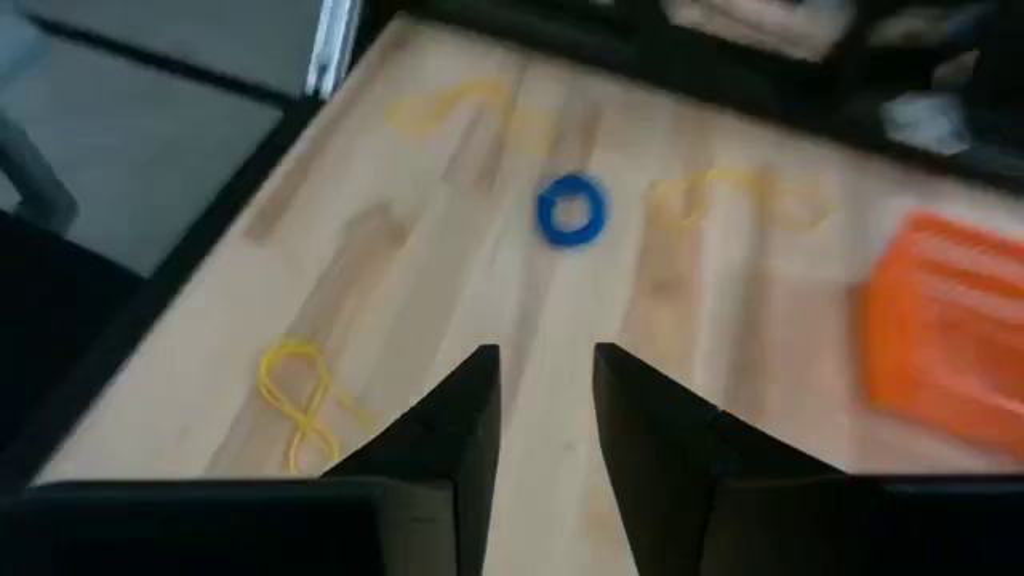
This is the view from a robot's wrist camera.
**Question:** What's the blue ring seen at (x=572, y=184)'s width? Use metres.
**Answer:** 0.044 meters

